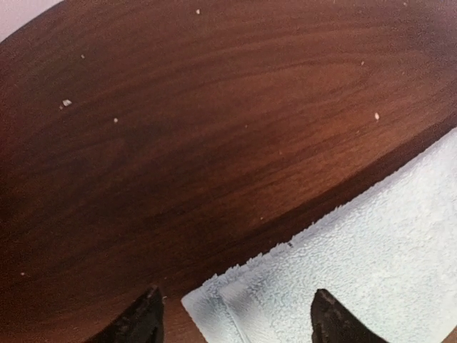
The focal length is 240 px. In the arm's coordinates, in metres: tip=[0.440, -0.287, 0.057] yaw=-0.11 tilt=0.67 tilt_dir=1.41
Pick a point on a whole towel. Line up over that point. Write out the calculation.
Whole towel: pixel (383, 251)
Going straight down, the gripper lands at: (234, 289)
Error right in the image ≈ 0.095 m
Error up in the image ≈ 0.016 m
Image right, in the arm's axes = (cos(yaw), sin(yaw)) = (cos(-0.11), sin(-0.11)) = (0.994, -0.110)
Image up, in the arm's axes = (-sin(yaw), cos(yaw)) = (0.110, 0.994)
Move = error right · image right + error up · image up = 0.095 · (0.994, -0.110) + 0.016 · (0.110, 0.994) = (0.096, 0.005) m
Target = tip + move = (0.440, -0.287) + (0.096, 0.005) = (0.536, -0.282) m
Distance to move = √(0.096² + 0.005²) = 0.096 m
Lined up already (within 0.02 m)? 0.096 ≥ 0.02, so no
